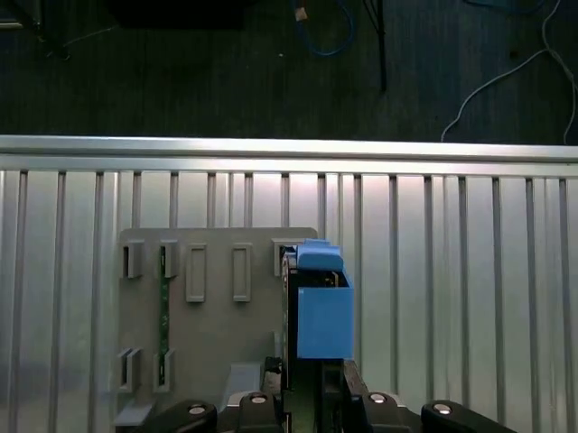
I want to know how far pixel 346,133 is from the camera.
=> 1233 mm
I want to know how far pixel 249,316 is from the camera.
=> 369 mm
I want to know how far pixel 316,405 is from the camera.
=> 127 mm
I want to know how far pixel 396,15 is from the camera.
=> 1268 mm
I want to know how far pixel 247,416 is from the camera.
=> 99 mm
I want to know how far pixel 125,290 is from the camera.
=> 364 mm
